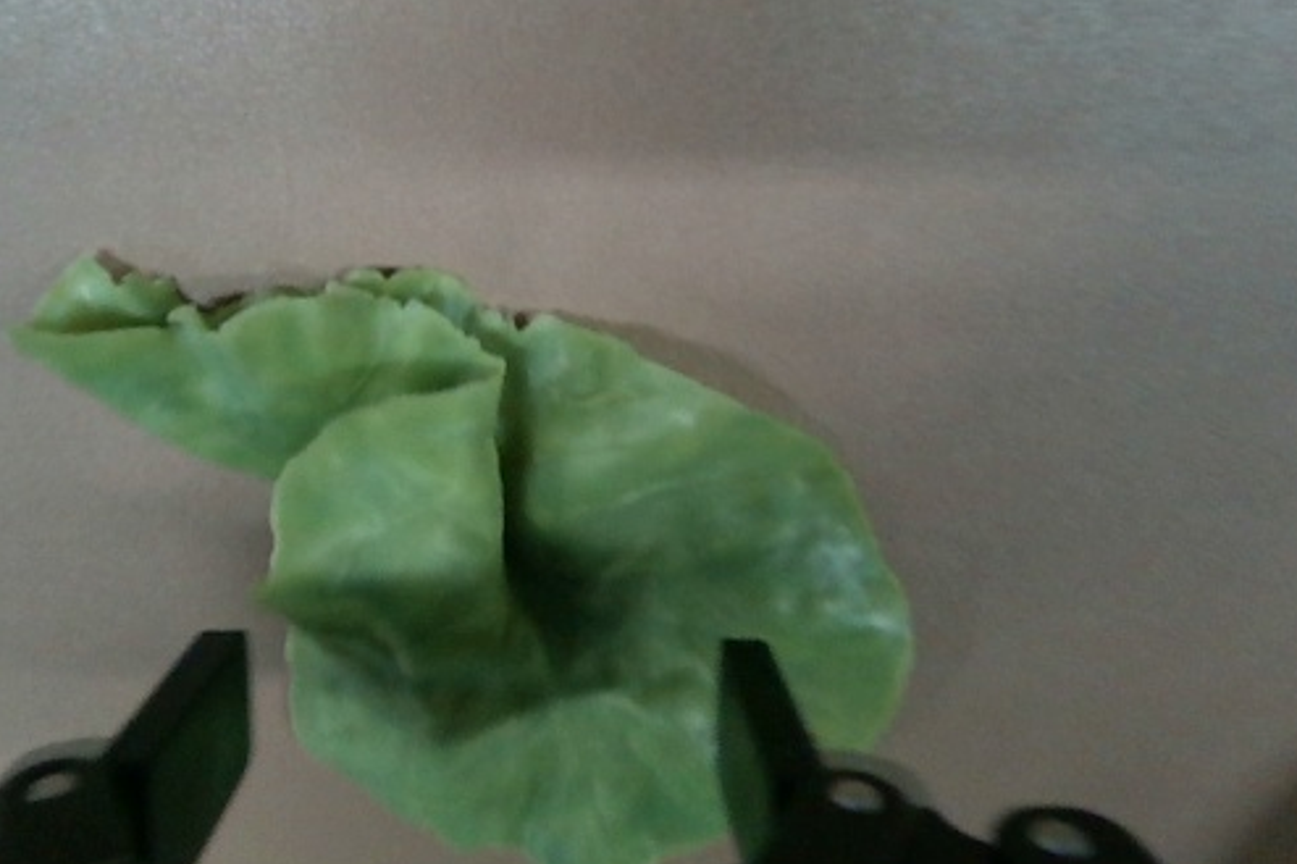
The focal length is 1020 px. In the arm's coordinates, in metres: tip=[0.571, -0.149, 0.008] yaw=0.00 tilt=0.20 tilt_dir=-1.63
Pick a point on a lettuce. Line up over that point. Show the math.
Lettuce: at (515, 586)
Going straight down, the gripper lands at: (482, 706)
Offset right in the image ≈ 0.006 m
Offset up in the image ≈ 0.021 m
Image right, in the arm's axes = (cos(yaw), sin(yaw)) = (cos(0.00), sin(0.00)) = (1.000, 0.000)
Image up, in the arm's axes = (-sin(yaw), cos(yaw)) = (0.000, 1.000)
Move = offset right × image right + offset up × image up = 0.006 × (1.000, 0.000) + 0.021 × (0.000, 1.000) = (0.006, 0.021) m
New position = tip + move = (0.571, -0.149) + (0.006, 0.021) = (0.577, -0.128) m
Length of the move = √(0.006² + 0.021²) = 0.022 m
Lined up before the move (within 0.02 m)? 0.022 ≥ 0.02, so no
